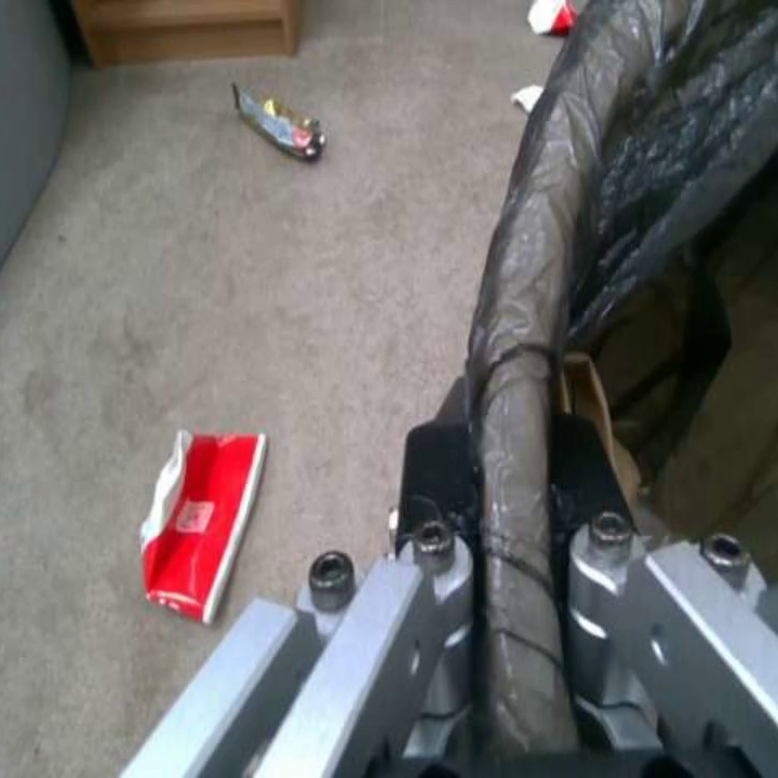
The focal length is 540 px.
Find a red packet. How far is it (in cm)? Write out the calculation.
Location: (192, 527)
Edge pixels: (152, 501), (243, 532)
Span in pixels = sqrt((243 - 152)**2 + (532 - 501)**2) = 96 px
Actual span ~ 8.4 cm
Distance from the camera = focal length * actual span / span in pixels = 540 * 8.4 / 96 = 47.2 cm
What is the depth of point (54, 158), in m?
0.824
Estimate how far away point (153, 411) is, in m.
0.597
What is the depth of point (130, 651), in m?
0.472
